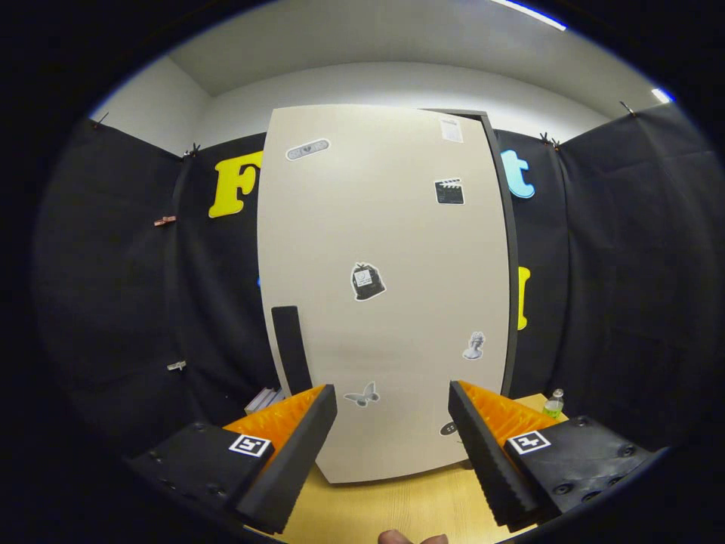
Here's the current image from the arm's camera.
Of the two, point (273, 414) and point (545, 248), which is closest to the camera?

point (273, 414)

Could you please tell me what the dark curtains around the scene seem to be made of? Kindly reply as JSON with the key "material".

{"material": "fabric"}

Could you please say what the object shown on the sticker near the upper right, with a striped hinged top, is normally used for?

Marking takes in filming

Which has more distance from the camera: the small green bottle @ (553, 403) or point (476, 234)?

small green bottle @ (553, 403)

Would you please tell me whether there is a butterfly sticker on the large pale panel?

Yes, there is.

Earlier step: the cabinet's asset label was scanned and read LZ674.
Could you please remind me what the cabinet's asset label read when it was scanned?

LZ674

